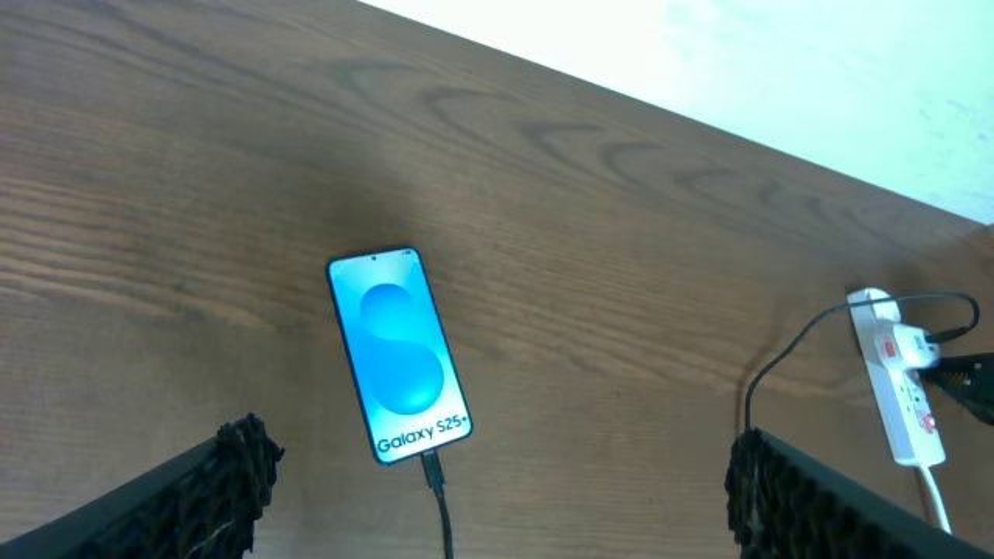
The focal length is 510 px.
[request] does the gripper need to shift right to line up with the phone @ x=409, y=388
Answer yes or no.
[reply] no
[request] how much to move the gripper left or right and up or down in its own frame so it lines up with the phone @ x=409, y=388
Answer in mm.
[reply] 67 millimeters left, 161 millimeters down
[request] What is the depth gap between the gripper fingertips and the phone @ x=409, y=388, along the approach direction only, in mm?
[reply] approximately 224 millimeters
